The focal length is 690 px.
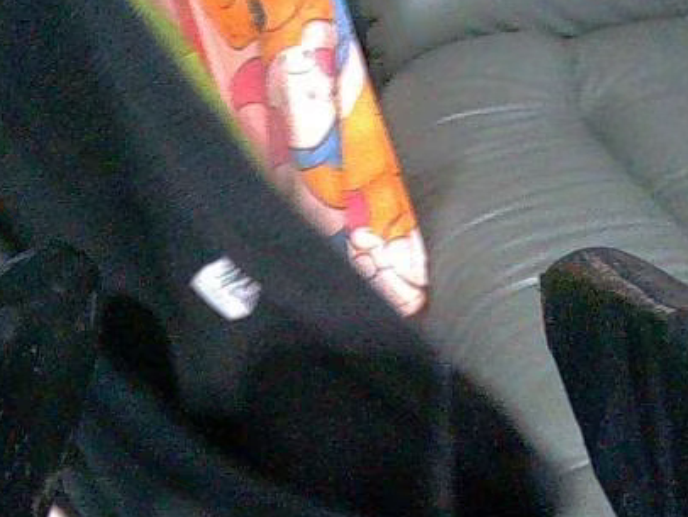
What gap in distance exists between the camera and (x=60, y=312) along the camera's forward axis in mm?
82

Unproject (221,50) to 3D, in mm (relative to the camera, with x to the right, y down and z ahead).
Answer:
(-102, -173, 550)

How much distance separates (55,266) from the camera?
8.9 cm

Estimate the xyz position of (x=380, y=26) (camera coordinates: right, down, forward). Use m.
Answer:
(0.044, -0.289, 0.843)

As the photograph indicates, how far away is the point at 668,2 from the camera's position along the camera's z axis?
0.83 m

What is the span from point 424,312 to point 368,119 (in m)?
0.18

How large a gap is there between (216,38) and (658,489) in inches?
20.97

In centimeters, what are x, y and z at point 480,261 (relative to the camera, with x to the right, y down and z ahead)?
(11.1, 0.2, 57.9)

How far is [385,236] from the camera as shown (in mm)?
614

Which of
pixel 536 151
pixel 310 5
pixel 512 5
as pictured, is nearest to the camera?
pixel 310 5

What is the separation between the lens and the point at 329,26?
1.731ft

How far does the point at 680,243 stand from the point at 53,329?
0.56 meters

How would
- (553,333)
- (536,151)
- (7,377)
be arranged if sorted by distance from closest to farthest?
(7,377)
(553,333)
(536,151)

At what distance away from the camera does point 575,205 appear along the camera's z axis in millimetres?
591

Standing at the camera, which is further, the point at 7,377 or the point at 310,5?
the point at 310,5

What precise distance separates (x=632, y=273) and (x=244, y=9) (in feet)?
1.71

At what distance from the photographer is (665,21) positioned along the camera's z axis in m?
0.82

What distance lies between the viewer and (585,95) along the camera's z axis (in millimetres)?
747

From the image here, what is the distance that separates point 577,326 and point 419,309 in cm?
53.5

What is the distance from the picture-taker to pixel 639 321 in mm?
81

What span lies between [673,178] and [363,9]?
435 mm

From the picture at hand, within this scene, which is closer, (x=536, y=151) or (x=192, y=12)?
(x=192, y=12)
